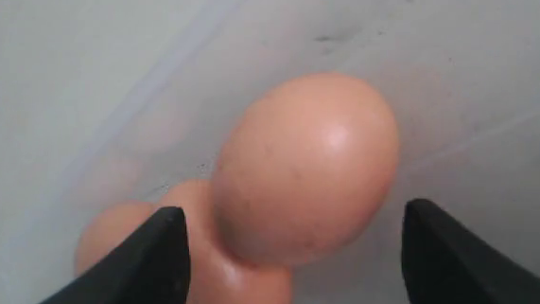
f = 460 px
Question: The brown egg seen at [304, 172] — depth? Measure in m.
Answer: approx. 0.109 m

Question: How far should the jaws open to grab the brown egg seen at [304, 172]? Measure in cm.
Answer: approx. 4.3 cm

